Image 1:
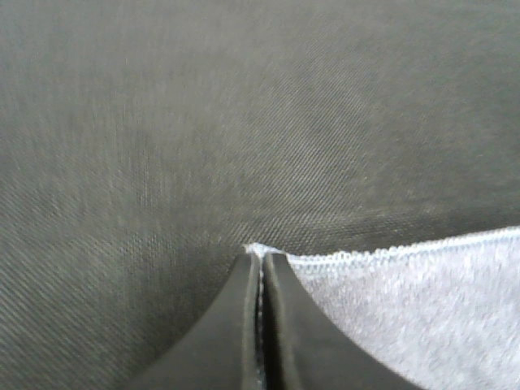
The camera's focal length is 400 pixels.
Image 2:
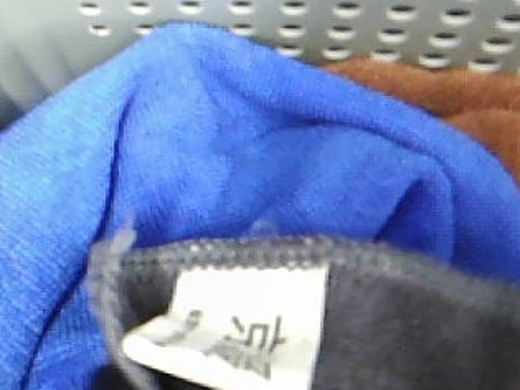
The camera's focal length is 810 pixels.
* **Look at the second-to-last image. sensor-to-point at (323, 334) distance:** 76 mm.
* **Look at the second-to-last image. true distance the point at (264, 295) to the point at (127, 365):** 69 mm.
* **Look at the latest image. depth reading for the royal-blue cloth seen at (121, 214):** 147 mm.
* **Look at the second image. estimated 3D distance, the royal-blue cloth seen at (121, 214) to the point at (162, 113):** 21 mm.
